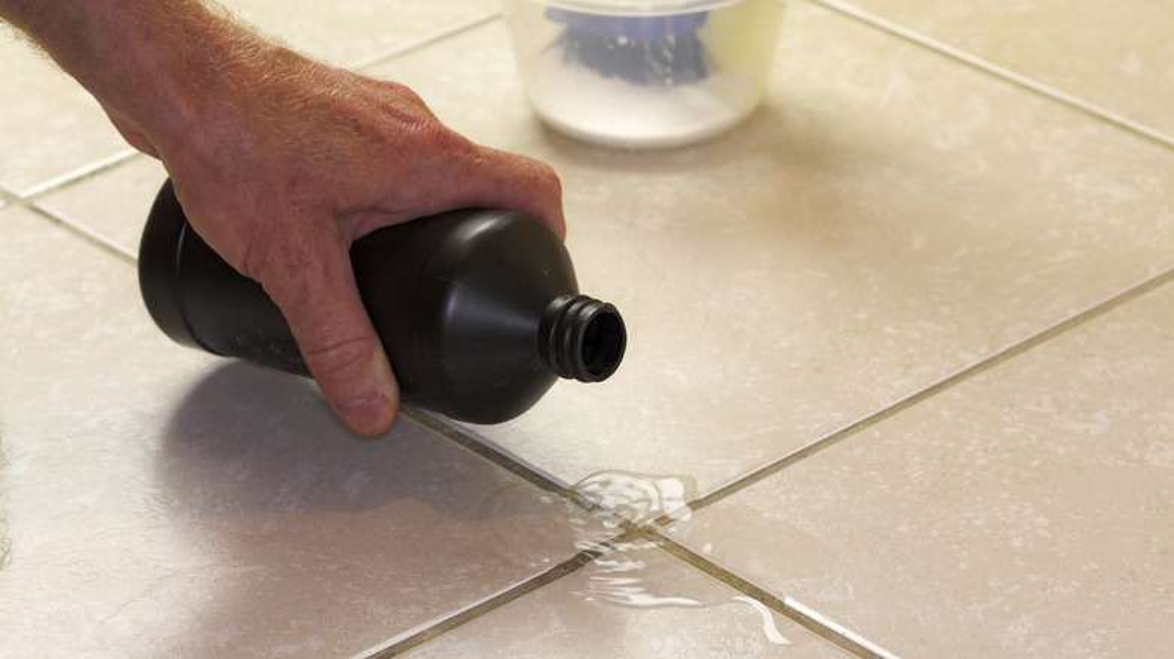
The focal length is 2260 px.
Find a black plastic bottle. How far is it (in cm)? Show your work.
Location: (419, 303)
Edges: (139, 280), (622, 330)
Span in the image = √((622 - 139)² + (330 - 280)²) = 486 px
Physical span ≈ 17.5 cm
Distance from the camera = focal length · physical span / span in the image = 2260 · 17.5 / 486 = 81.4 cm
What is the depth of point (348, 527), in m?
0.824
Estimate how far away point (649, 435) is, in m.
0.869
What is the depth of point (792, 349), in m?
0.917
